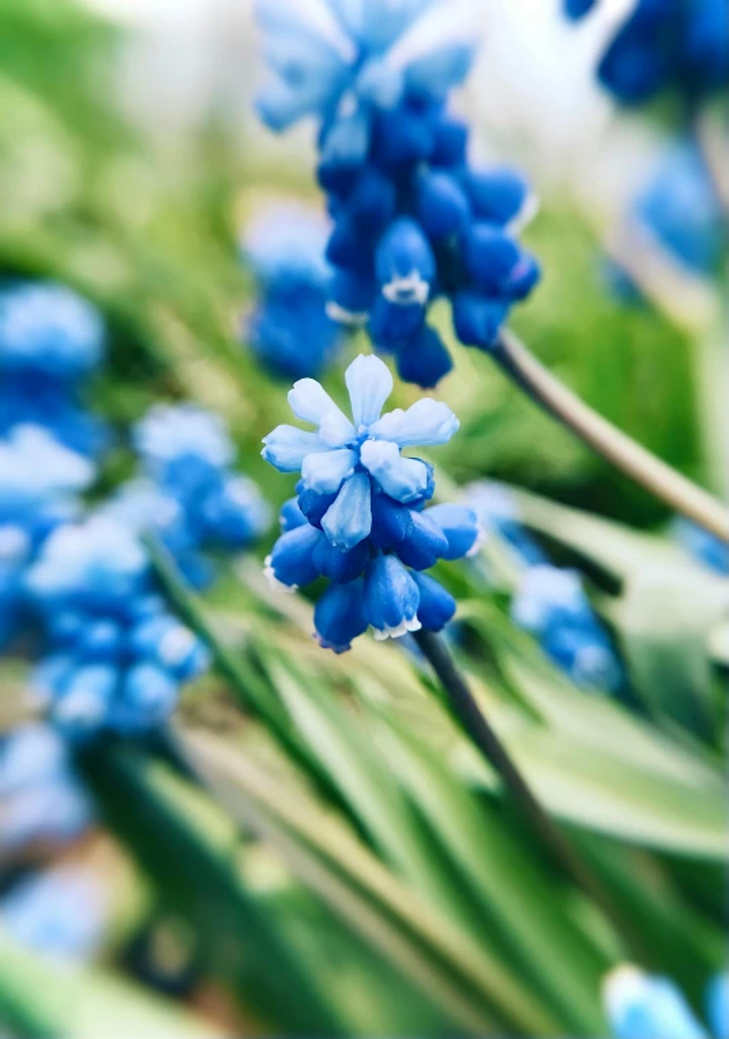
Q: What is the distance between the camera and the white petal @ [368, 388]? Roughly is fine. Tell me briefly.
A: Looks like 10 cm.
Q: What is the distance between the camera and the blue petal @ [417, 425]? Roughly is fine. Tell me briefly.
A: Looks like 10 cm.
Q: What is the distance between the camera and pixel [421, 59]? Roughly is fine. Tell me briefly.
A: Looks like 14 cm.
